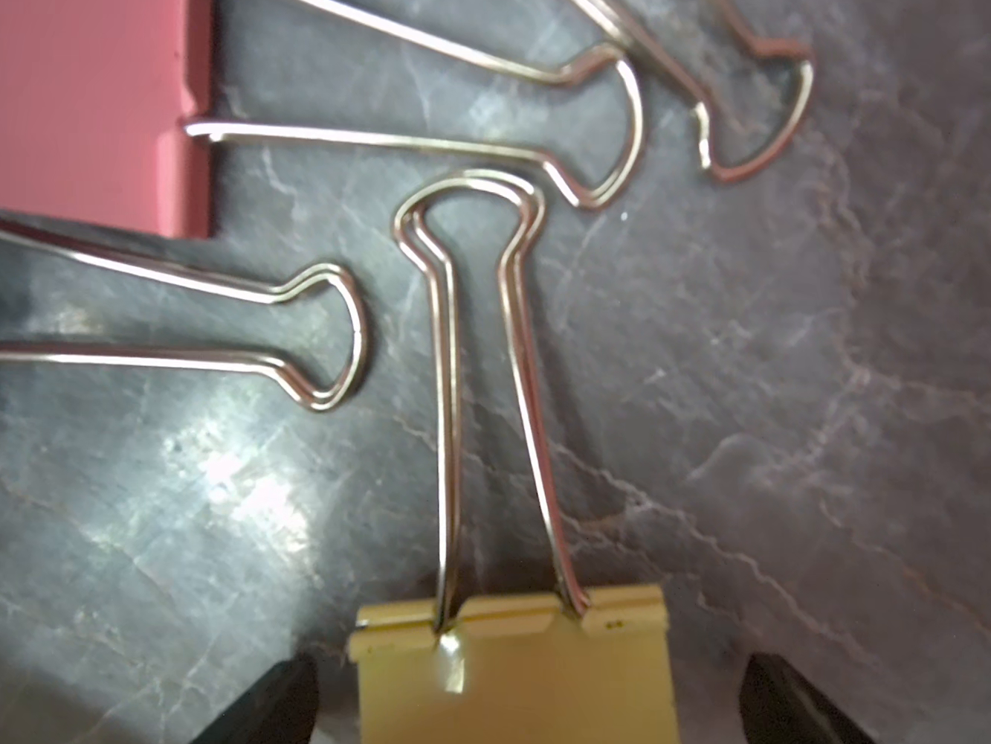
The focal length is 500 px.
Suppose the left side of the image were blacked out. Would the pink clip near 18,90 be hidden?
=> yes
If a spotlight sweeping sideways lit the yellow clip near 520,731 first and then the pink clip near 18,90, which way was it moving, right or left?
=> left
